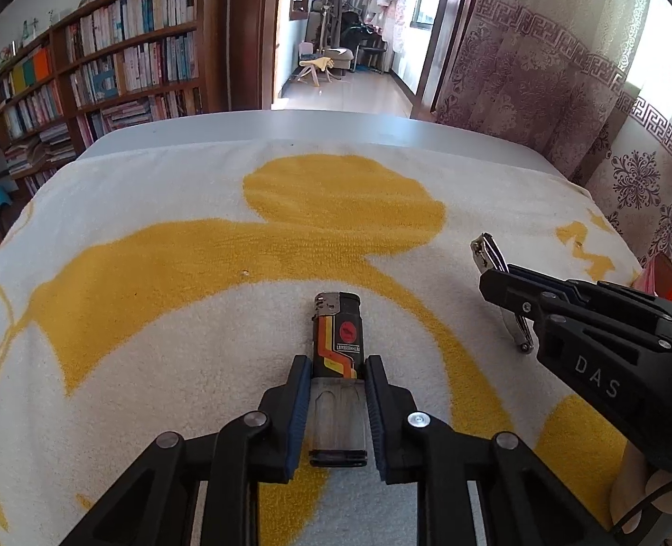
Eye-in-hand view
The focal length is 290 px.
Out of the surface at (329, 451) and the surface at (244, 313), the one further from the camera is the surface at (244, 313).
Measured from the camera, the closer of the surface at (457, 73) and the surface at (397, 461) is the surface at (397, 461).
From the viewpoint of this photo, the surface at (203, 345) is 128 millimetres away.
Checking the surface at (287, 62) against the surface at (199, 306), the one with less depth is the surface at (199, 306).
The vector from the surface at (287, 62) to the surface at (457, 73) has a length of 2722 millimetres.
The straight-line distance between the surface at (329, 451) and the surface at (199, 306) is 98 millimetres.
